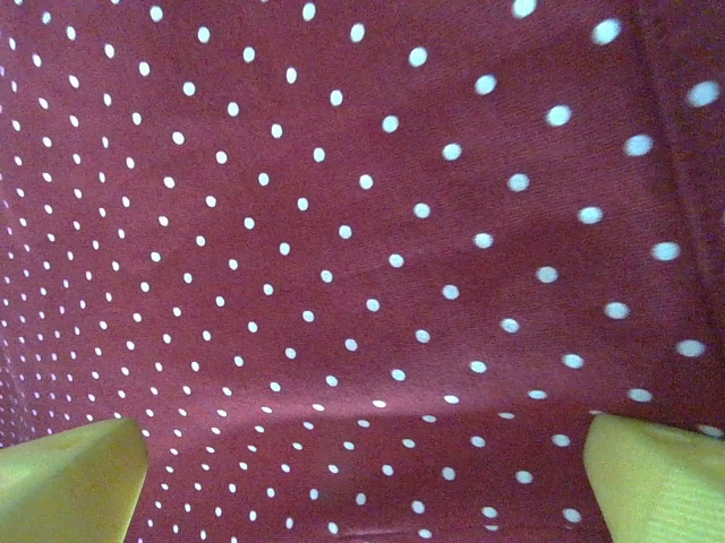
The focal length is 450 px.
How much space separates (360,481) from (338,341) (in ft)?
0.140

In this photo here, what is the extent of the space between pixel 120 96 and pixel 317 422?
0.363ft

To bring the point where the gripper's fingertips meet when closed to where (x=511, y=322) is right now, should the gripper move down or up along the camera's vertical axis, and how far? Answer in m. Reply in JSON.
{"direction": "up", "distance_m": 0.025}

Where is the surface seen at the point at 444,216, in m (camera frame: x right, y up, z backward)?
(0.018, 0.012, -0.093)

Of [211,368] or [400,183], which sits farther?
[211,368]

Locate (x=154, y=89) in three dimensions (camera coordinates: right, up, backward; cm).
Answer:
(-5.6, 5.1, -12.2)

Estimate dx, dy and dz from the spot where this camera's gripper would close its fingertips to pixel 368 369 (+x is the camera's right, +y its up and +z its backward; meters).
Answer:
(0.001, 0.011, -0.020)

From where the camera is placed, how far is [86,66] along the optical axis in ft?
0.435

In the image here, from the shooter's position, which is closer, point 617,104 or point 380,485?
point 617,104

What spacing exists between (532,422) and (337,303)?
5.2cm

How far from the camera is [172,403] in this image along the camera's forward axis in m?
0.156

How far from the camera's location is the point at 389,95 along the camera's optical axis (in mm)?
91

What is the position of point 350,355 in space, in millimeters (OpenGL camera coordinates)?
(-2, -21, -115)

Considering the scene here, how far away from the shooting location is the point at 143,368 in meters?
0.160

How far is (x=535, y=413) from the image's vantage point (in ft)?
0.313

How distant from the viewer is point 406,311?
0.104 m

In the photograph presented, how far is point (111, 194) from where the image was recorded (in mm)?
143

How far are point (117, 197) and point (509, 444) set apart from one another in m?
0.135

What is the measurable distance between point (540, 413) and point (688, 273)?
1.57 inches

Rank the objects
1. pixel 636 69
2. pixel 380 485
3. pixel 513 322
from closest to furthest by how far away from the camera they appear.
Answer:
pixel 636 69, pixel 513 322, pixel 380 485

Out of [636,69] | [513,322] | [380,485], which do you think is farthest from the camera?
[380,485]

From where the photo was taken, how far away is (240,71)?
107 millimetres

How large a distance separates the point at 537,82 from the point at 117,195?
0.415ft

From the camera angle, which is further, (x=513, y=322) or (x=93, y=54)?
(x=93, y=54)

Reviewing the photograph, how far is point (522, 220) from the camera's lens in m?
0.086

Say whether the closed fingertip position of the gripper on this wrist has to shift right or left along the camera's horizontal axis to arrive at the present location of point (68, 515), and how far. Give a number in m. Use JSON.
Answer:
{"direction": "left", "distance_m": 0.048}

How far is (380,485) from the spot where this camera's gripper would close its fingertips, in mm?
38
